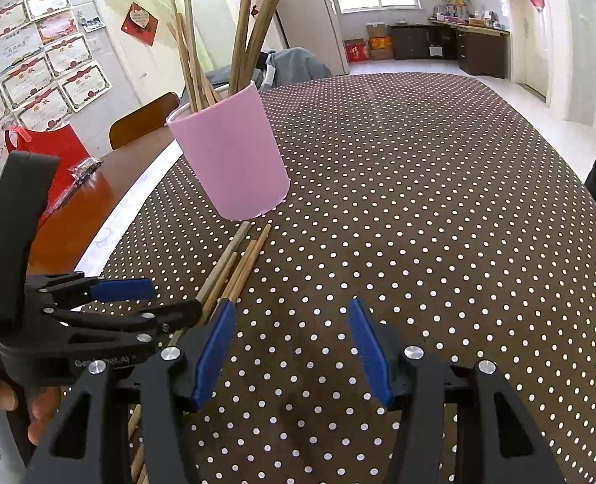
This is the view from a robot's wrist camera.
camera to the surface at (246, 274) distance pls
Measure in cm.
19.0
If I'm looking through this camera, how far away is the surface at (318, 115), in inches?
14.0
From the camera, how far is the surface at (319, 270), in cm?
18.1
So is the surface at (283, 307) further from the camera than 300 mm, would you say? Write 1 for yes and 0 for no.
0
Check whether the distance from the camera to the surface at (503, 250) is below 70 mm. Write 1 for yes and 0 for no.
0
